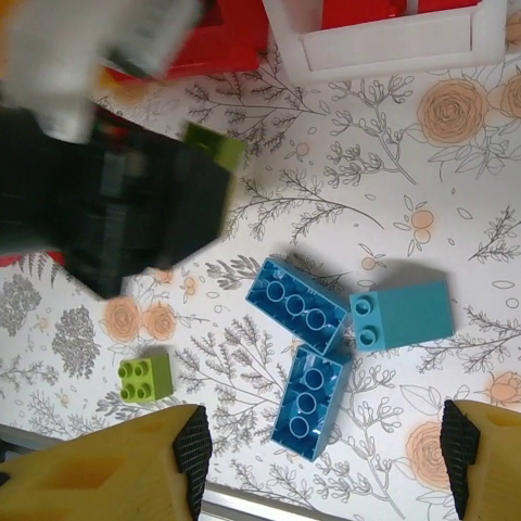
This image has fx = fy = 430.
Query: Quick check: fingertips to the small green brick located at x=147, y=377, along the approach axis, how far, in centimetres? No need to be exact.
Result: around 18 centimetres
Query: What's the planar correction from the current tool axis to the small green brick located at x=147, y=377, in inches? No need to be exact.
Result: left by 5 inches, down by 5 inches
